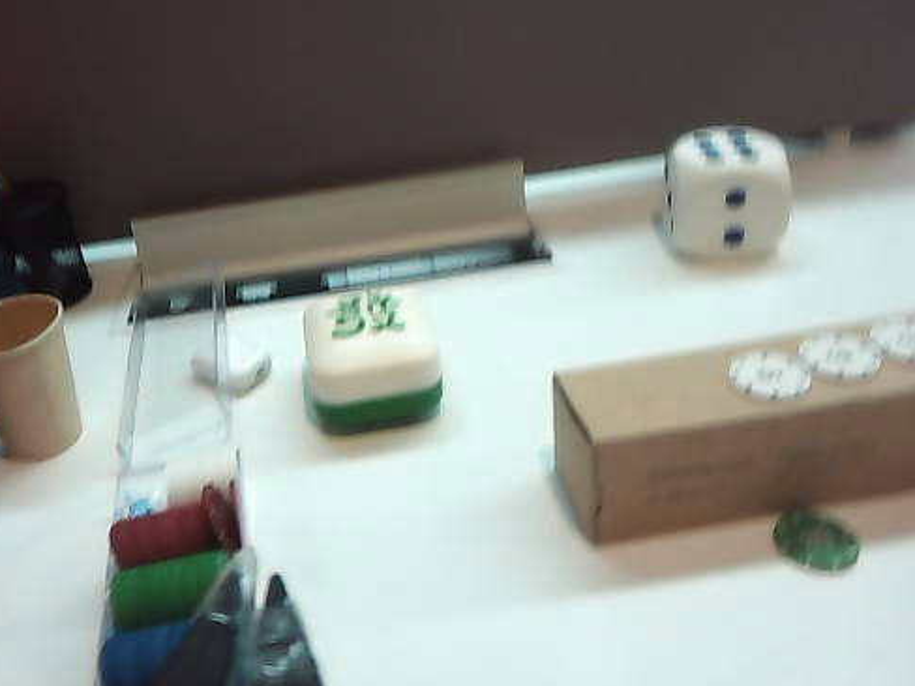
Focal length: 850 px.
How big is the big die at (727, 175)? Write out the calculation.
True size ≈ 11.0 cm
Edges: (727, 126), (727, 255)
Size in pixels = 255 - 126 = 129 px
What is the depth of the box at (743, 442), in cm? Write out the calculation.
True size ≈ 8.7 cm
Edges: (728, 347), (755, 511)
Size in pixels = √((755 - 728)² + (511 - 347)²) = 166 px
Distance = focal length · true size / size in pixels = 850 · 8.7 / 166 = 44.5 cm
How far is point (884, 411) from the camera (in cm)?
42.6
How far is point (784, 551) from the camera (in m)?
0.428
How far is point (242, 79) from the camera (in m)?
0.759
